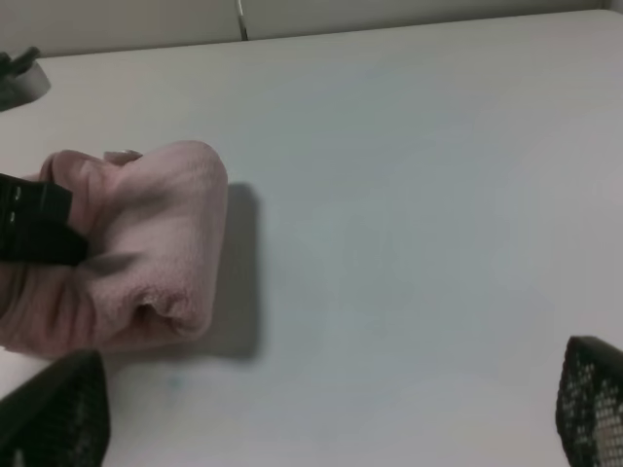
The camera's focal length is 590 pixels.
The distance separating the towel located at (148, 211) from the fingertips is 311mm.
